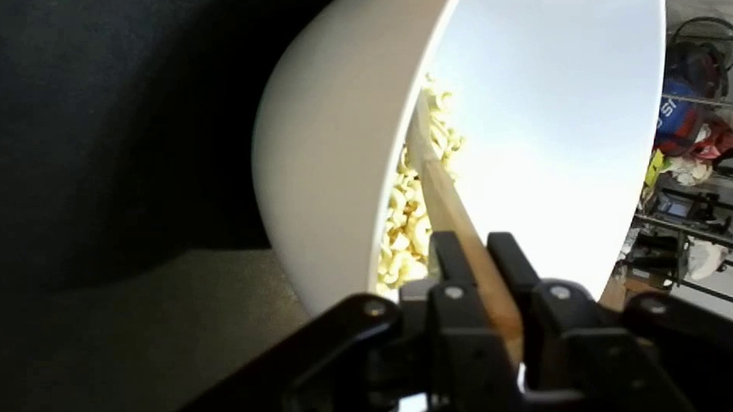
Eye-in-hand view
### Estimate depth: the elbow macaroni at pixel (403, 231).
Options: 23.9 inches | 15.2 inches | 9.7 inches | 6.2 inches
15.2 inches

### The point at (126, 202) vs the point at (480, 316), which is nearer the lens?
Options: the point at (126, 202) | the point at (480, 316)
the point at (480, 316)

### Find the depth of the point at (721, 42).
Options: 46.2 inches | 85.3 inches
85.3 inches

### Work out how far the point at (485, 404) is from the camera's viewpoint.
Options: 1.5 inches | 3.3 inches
3.3 inches

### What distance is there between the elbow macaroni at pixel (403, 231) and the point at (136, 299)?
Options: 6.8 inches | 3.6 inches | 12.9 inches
6.8 inches

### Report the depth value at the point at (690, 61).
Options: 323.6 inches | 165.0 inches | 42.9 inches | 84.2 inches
84.2 inches

